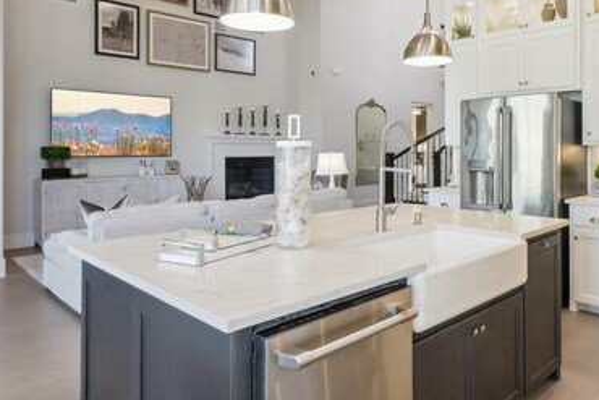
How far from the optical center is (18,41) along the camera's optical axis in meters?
6.59

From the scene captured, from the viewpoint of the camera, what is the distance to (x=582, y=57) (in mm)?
3666

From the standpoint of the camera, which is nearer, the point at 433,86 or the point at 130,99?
the point at 130,99

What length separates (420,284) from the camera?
1677 mm

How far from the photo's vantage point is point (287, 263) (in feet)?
5.69

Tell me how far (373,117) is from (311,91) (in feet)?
4.68

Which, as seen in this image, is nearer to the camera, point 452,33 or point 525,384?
point 525,384

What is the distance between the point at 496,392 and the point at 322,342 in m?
1.19

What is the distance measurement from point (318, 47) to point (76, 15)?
3.77 m

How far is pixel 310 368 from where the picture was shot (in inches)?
53.1

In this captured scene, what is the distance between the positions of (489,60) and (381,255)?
10.7ft

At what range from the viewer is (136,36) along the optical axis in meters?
7.37

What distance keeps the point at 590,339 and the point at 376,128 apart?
269 inches

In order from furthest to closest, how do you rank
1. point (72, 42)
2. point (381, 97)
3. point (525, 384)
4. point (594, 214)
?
point (381, 97)
point (72, 42)
point (594, 214)
point (525, 384)

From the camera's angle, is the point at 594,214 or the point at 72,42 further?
the point at 72,42

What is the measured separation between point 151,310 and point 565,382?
2.26m

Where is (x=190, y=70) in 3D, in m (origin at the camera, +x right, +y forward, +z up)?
(-1.71, 7.92, 2.11)

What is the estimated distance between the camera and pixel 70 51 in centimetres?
694

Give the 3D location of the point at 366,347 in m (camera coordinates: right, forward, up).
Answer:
(0.21, 1.48, -0.44)

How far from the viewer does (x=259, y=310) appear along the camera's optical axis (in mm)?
1261

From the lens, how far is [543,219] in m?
2.67

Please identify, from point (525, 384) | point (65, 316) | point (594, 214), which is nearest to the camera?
point (525, 384)

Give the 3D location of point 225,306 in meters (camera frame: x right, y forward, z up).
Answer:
(-0.17, 1.29, -0.26)
